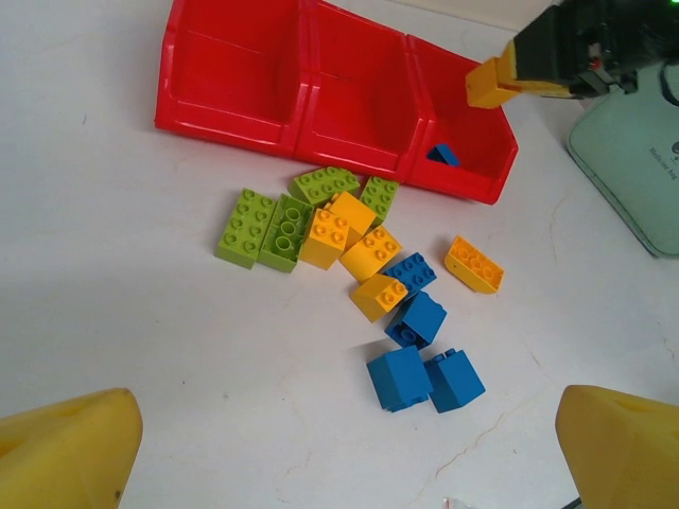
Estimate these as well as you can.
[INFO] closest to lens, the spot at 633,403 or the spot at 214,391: The spot at 633,403
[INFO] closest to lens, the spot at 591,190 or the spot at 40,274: The spot at 40,274
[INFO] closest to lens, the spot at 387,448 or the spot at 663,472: The spot at 663,472
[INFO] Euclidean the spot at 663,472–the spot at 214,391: 27.1 cm
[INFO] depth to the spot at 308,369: 32.4 cm
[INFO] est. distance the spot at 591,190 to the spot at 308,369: 54.7 cm
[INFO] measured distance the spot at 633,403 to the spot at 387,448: 26.9 cm
